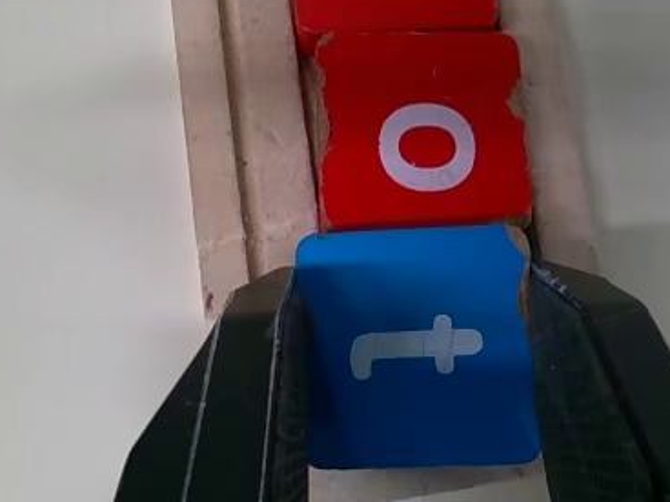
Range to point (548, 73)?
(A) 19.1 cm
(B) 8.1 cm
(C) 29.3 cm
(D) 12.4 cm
D
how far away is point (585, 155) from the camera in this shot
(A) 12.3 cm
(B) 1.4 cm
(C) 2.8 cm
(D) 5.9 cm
A
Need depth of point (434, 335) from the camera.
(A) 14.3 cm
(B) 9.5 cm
B
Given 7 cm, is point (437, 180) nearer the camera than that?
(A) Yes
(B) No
B
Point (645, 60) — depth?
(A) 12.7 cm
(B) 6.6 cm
A
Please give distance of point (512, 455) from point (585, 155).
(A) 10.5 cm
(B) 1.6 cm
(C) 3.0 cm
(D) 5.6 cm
D
